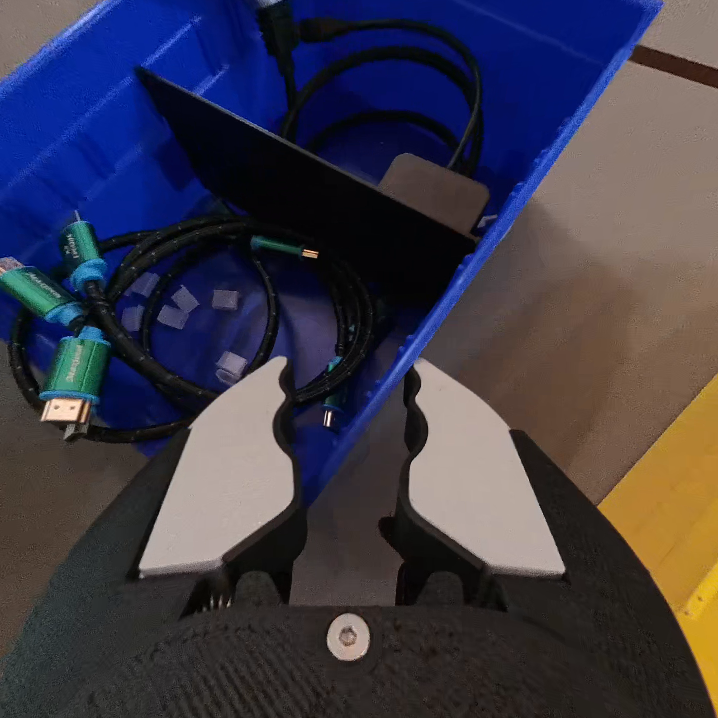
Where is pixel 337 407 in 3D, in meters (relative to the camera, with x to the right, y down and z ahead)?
(-0.012, 0.029, 0.203)

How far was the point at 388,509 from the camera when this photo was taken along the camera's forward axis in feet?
0.662

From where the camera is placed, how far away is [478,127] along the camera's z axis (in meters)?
0.230

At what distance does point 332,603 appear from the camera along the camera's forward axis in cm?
18.6

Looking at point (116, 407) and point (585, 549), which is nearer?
point (585, 549)

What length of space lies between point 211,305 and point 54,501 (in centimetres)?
14.6

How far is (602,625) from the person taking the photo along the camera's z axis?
53mm

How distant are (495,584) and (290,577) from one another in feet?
0.535

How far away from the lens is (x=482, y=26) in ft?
0.682

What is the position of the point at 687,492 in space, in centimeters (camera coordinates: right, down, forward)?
(13.2, 5.5, 14.6)

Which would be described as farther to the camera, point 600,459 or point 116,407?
point 600,459

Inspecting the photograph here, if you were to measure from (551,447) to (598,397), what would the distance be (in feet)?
0.144

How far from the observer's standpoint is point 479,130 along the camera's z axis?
23.2cm

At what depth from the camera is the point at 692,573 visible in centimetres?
10.7

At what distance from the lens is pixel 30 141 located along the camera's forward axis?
6.80 inches

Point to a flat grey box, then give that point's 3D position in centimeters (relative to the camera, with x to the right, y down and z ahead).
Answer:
(435, 185), at (4.2, -9.5, 21.1)

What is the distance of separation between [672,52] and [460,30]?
0.737ft
